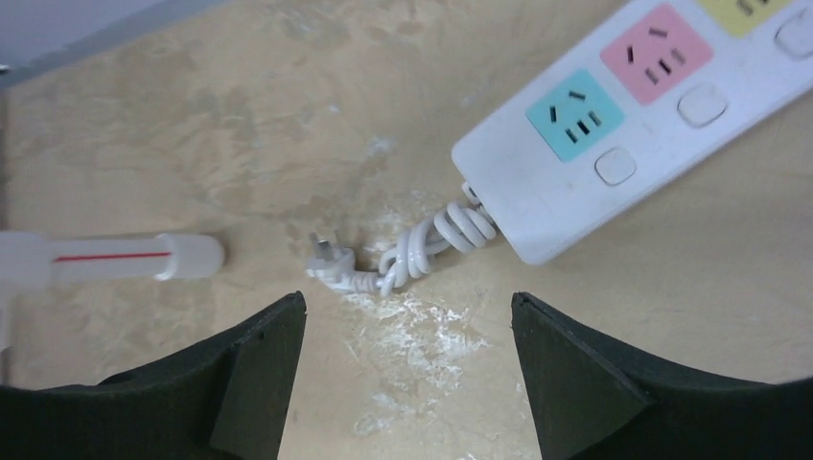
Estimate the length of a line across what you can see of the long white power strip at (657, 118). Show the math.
Actual size ≈ 7.7 cm
Edges: (598, 28), (689, 167)
Size in pixels = sqrt((689 - 598)^2 + (167 - 28)^2) = 166 px
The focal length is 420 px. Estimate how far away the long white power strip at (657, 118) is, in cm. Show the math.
Distance from the camera = focal length * actual size / size in pixels = 420 * 7.7 / 166 = 19.5 cm
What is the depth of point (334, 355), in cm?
29.0
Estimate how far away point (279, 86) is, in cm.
31.6
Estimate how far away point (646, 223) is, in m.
0.212
